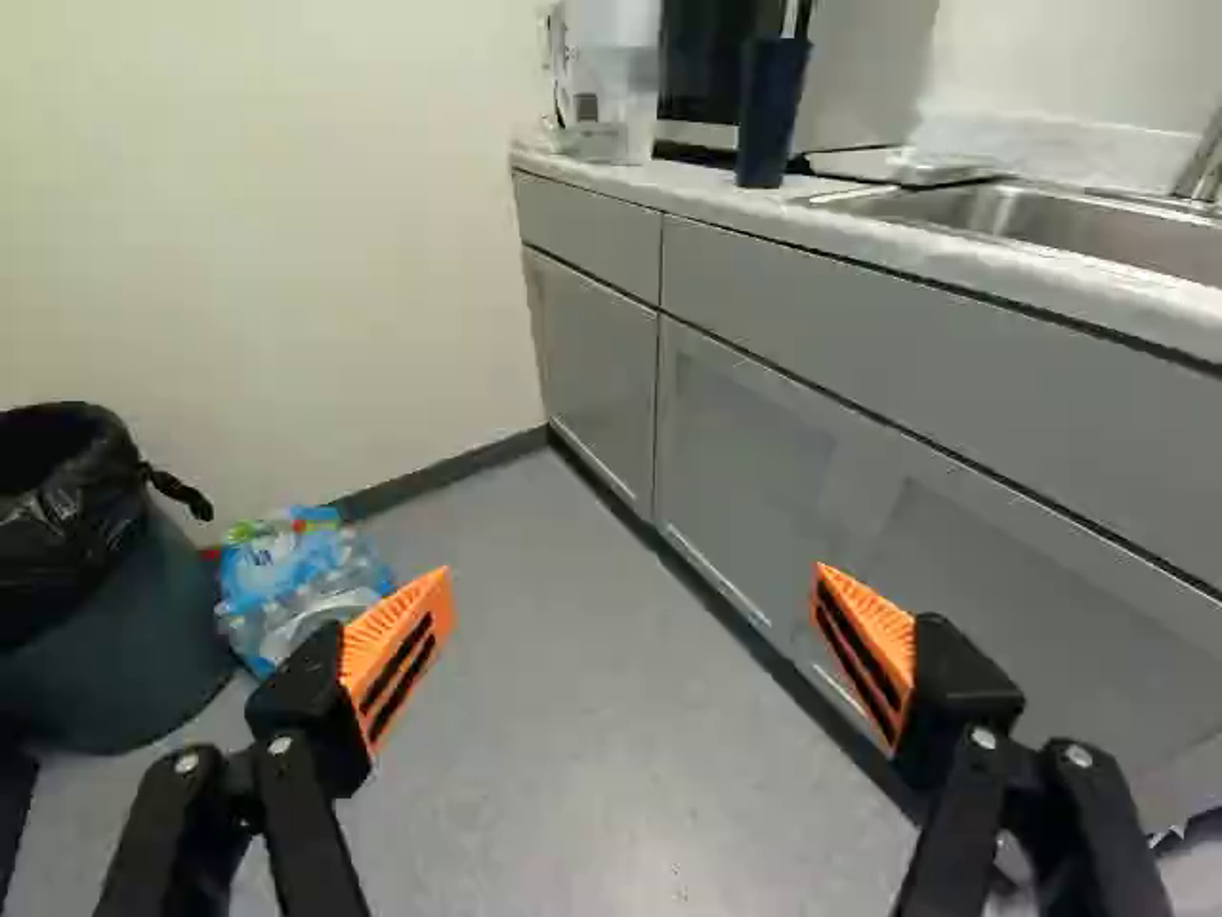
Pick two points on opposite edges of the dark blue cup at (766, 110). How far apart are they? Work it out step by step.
Real span ≈ 7.5 cm
Endpoints: (741, 107), (795, 115)
Span in pixels = √((795 − 741)² + (115 − 107)²) = 55 px
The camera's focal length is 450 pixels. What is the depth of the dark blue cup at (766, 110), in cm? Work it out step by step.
Depth = focal length × real span ÷ span in pixels = 450 × 7.5 ÷ 55 = 61.4 cm
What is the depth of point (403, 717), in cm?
84.8
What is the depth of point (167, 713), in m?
0.834
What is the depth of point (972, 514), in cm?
52.6
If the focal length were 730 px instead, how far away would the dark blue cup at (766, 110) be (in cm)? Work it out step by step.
Depth = focal length × real span ÷ span in pixels = 730 × 7.5 ÷ 55 = 99.5 cm
